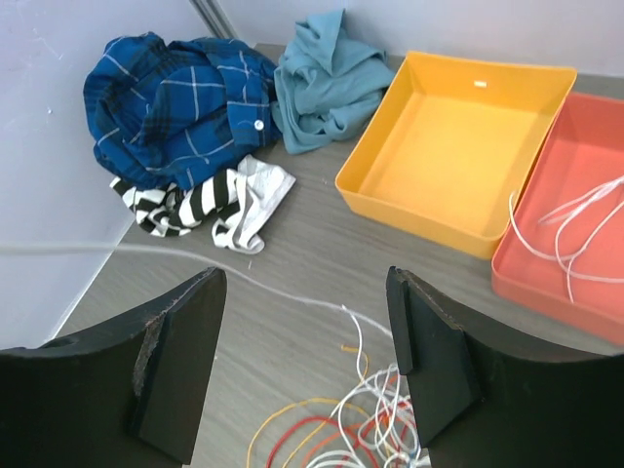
Horizontal side of the fingertips where the yellow tray located at (451, 141) appears: right
The side of the image the red tray located at (581, 156) must move toward to reach the yellow tray located at (451, 141) is the left.
